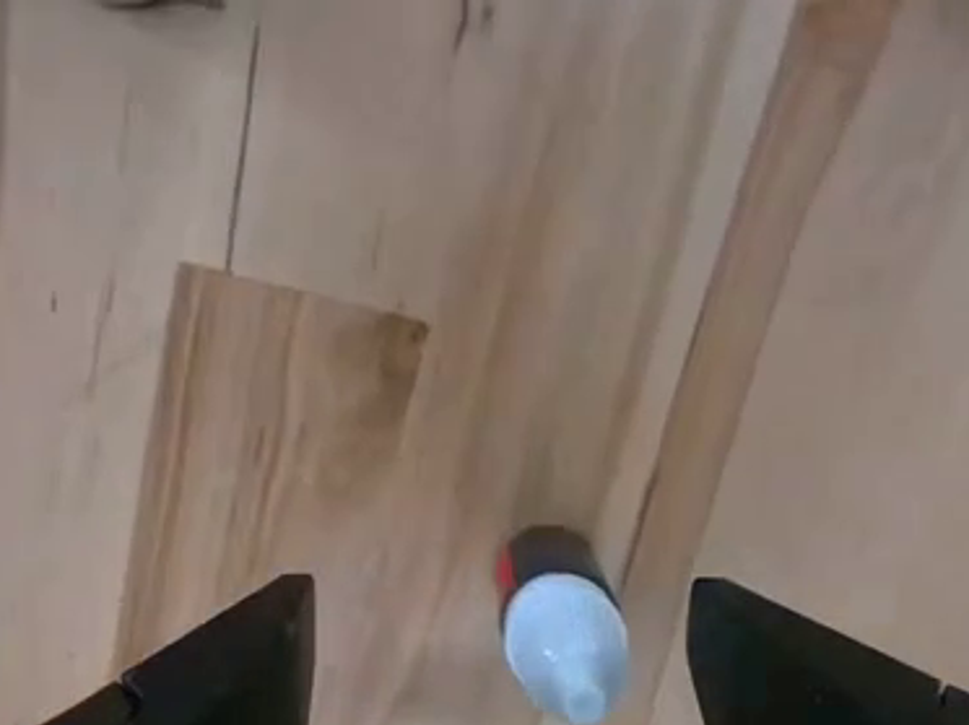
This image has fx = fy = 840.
How far would the fingers have to move in a straight line to touch the small bottle at pixel column 565, row 622?
Around 12 millimeters to the small bottle at pixel column 565, row 622.
